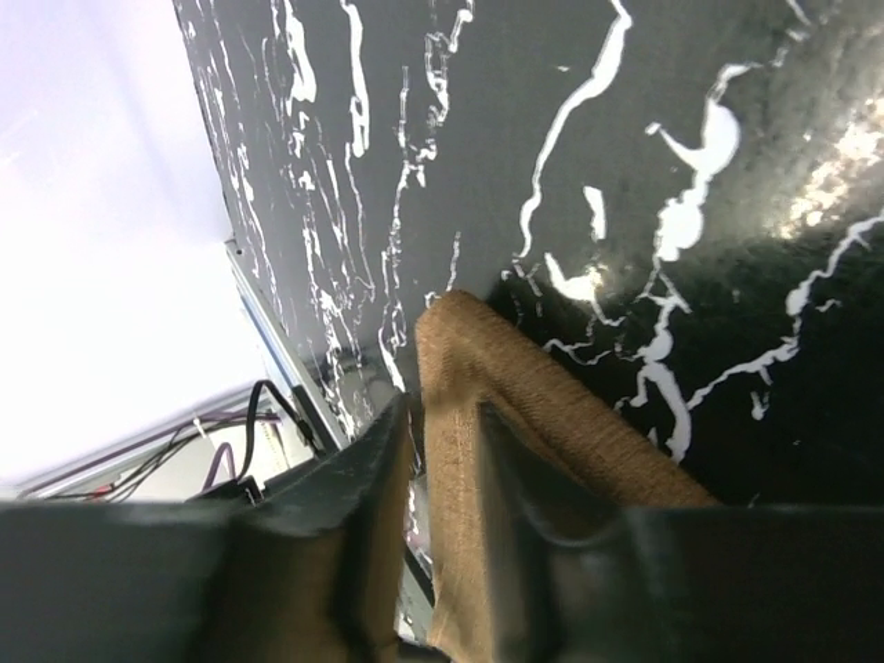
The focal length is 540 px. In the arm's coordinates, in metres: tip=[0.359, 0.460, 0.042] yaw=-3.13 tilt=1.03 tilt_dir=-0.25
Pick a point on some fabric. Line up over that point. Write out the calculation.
Fabric: pixel (474, 358)
Spot straight below the gripper: (466, 396)
Error right in the image ≈ 0.001 m
Error up in the image ≈ 0.014 m
Image right, in the arm's axes = (cos(yaw), sin(yaw)) = (cos(-3.13), sin(-3.13)) = (-1.000, -0.012)
Image up, in the arm's axes = (-sin(yaw), cos(yaw)) = (0.012, -1.000)
Move = error right × image right + error up × image up = 0.001 × (-1.000, -0.012) + 0.014 × (0.012, -1.000) = (-0.001, -0.014) m
Target = tip + move = (0.359, 0.460) + (-0.001, -0.014) = (0.358, 0.446) m
Distance to move = √((-0.001)² + (-0.014)²) = 0.014 m
Lined up to begin with (within 0.02 m)? 0.014 < 0.02, so yes
